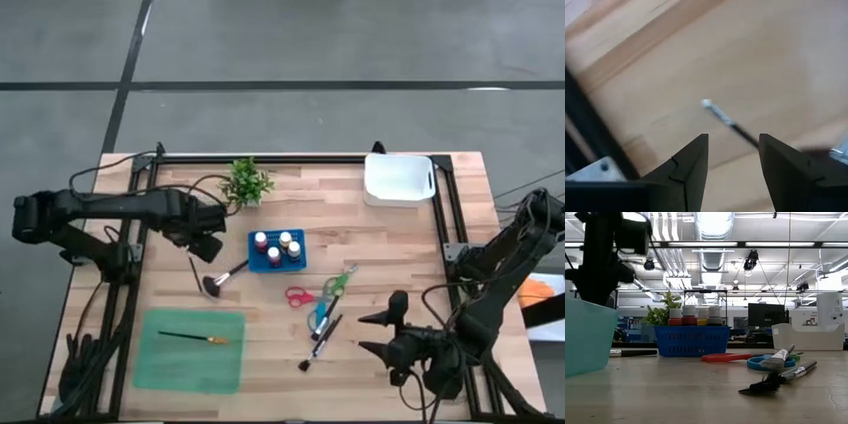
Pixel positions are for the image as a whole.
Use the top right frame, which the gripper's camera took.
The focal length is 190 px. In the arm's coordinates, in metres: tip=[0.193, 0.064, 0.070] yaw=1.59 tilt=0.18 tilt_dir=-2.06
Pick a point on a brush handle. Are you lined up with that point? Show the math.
Brush handle: pixel (731, 122)
Going straight down, the gripper lands at: (741, 104)
Error right in the image: about -0.011 m
Error up in the image: about -0.020 m
Image right, in the arm's axes = (cos(yaw), sin(yaw)) = (cos(1.59), sin(1.59)) = (-0.019, 1.000)
Image up, in the arm's axes = (-sin(yaw), cos(yaw)) = (-1.000, -0.019)
Move = error right * image right + error up * image up = -0.011 * (-0.019, 1.000) + (-0.020) * (-1.000, -0.019) = (0.020, -0.011) m
Target = tip + move = (0.193, 0.064) + (0.020, -0.011) = (0.213, 0.053) m
Distance to move = sqrt(0.020^2 + (-0.011)^2) = 0.023 m
Lined up (within 0.02 m)? 0.023 >= 0.02, so no
